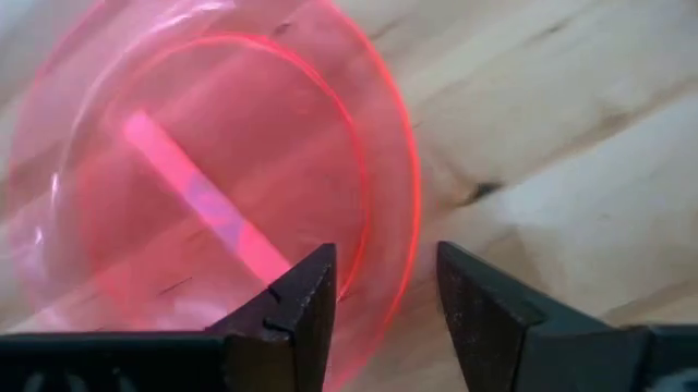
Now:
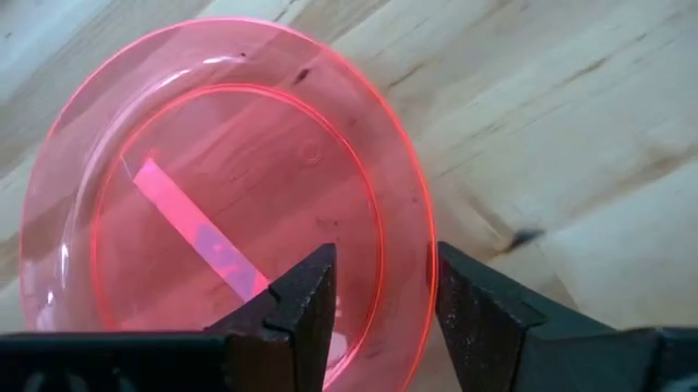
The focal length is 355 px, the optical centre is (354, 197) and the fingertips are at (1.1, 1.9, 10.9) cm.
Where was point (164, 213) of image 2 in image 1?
[152, 162]
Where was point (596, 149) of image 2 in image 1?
[555, 108]
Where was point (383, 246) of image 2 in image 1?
[367, 197]
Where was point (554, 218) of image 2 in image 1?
[513, 172]
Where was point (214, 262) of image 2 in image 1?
[203, 211]
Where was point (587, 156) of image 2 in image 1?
[547, 114]
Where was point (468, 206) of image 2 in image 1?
[437, 158]
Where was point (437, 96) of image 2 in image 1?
[414, 51]
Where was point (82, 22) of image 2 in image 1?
out of view
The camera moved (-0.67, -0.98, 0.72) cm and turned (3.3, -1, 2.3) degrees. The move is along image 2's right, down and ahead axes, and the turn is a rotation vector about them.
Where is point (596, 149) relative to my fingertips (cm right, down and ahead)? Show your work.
In image 1: (555, 108)
Lens distortion: small
Without the rotation = (555, 108) rotated by (-3.3, 1, -2.3) degrees = (557, 121)
Shift in x = 557 - 596 = -39 px
Pixels from centre = 557 - 354 = 203 px
Depth = (focal length × move right - pixels from centre × move ahead) / shift = (355 × (-0.67) - 203 × 0.72) / (-39) = (-237.85 - 146.16) / (-39) = -384.01 / (-39) = 9.8 cm
Right of the camera = (x - centre x) × depth / focal length = (596 - 354) × 9.8 / 355 = 6.7 cm
Down from the camera = (y - centre y) × depth / focal length = (149 - 197) × 9.8 / 355 = -1.3 cm
Offset = (right, down, depth) - fingertips = (6.7, -1.3, 9.8) - (1.1, 1.9, 10.9) = (5.6, -3.2, -1.1) cm
Between the fingers? no
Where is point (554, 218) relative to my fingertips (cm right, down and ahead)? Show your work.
In image 1: (513, 172)
Lens distortion: small
Without the rotation = (513, 172) rotated by (-3.3, 1, -2.3) degrees = (519, 186)
Shift in x = 519 - 554 = -35 px
Pixels from centre = 519 - 354 = 165 px
Depth = (focal length × move right - pixels from centre × move ahead) / shift = (355 × (-0.67) - 165 × 0.72) / (-35) = (-237.85 - 118.8) / (-35) = -356.65 / (-35) = 10.2 cm
Right of the camera = (x - centre x) × depth / focal length = (554 - 354) × 10.2 / 355 = 5.7 cm
Down from the camera = (y - centre y) × depth / focal length = (218 - 197) × 10.2 / 355 = 0.6 cm
Offset = (right, down, depth) - fingertips = (5.7, 0.6, 10.2) - (1.1, 1.9, 10.9) = (4.6, -1.3, -0.7) cm
Between the fingers? maybe
